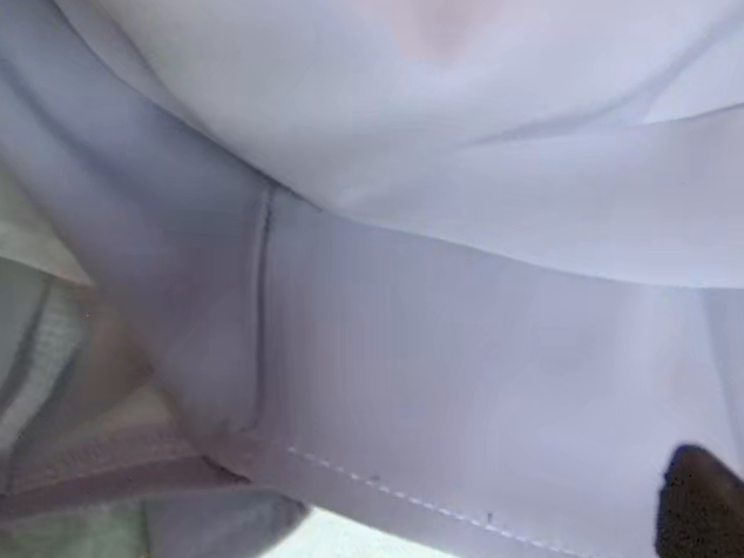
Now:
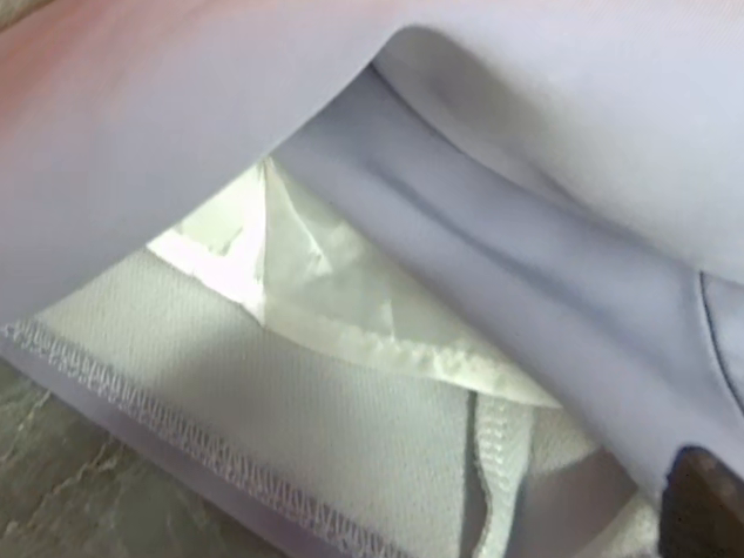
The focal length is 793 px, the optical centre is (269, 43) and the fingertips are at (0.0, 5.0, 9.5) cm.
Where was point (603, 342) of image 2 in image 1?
[158, 243]
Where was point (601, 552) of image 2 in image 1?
[107, 421]
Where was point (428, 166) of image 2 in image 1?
[39, 54]
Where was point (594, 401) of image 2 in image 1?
[136, 293]
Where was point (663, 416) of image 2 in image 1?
[189, 308]
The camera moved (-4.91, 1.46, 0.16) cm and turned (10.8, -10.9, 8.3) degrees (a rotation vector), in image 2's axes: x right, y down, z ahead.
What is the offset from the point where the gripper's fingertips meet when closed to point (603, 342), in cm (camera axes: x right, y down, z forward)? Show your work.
In image 1: (158, 243)
Lens distortion: small
Without the rotation = (158, 243) rotated by (-10.8, 10.9, -8.3) degrees = (350, 414)
Parallax in x = 350 - 603 = -253 px
Pixels from centre = 350 - 269 = 81 px
Depth = (focal length * move right - pixels from centre * move ahead) / parallax = (793 * (-4.91) - 81 * 0.16) / (-253) = (-3893.63 - 12.96) / (-253) = -3906.59 / (-253) = 15.4 cm
Right of the camera ≈ 6.5 cm
Down from the camera ≈ 5.4 cm
From the fingertips = (right, down, depth) - fingertips = (6.5, 5.4, 15.4) - (0.0, 5.0, 9.5) = (6.5, 0.4, 5.9) cm
Would the fingertips close on that exact spot? no
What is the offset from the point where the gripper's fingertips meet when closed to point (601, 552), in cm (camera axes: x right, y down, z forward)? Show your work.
In image 1: (107, 421)
Lens distortion: small
Without the rotation = (107, 421) rotated by (-10.8, 10.9, -8.3) degrees = (323, 628)
Parallax in x = 323 - 601 = -278 px
Pixels from centre = 323 - 269 = 54 px
Depth = (focal length * move right - pixels from centre * move ahead) / parallax = (793 * (-4.91) - 54 * 0.16) / (-278) = (-3893.63 - 8.64) / (-278) = -3902.27 / (-278) = 14.0 cm
Right of the camera ≈ 5.9 cm
Down from the camera ≈ 8.4 cm
From the fingertips = (right, down, depth) - fingertips = (5.9, 8.4, 14.0) - (0.0, 5.0, 9.5) = (5.9, 3.4, 4.5) cm
Would the fingertips close on that exact spot? no
